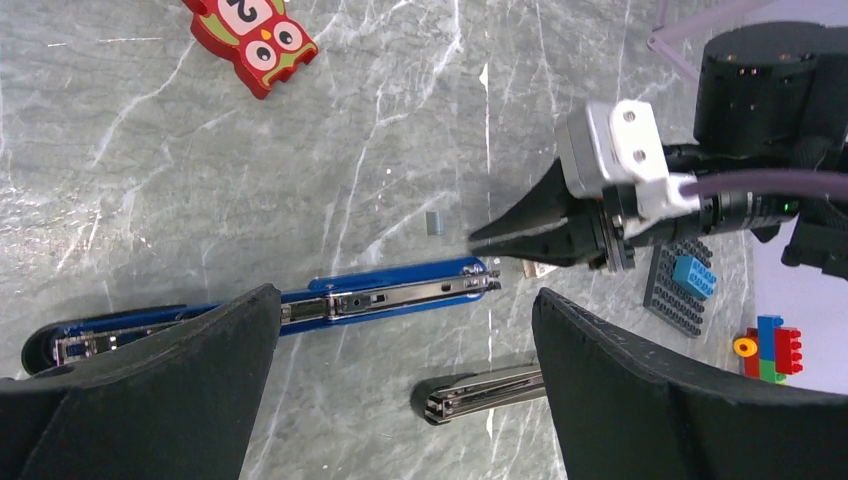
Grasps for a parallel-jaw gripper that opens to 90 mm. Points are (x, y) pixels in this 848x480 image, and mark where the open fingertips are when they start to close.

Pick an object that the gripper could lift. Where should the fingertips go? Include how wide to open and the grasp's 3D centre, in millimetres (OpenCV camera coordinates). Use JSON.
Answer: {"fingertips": [[470, 347], [481, 427]], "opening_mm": 68, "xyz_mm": [44, 119, 354]}

